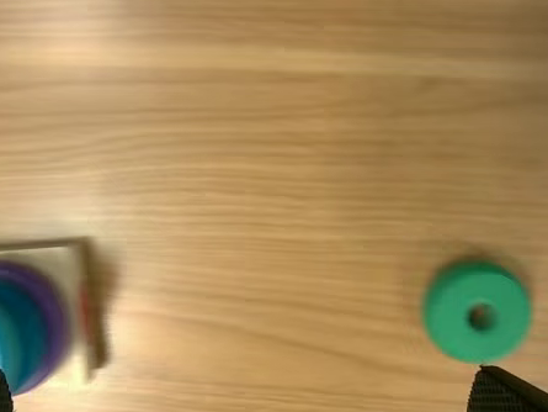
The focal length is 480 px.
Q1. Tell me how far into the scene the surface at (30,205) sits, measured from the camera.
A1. 0.278 meters

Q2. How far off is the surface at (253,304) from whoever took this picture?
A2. 0.286 meters

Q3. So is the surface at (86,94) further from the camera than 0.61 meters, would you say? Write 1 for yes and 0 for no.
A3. 0

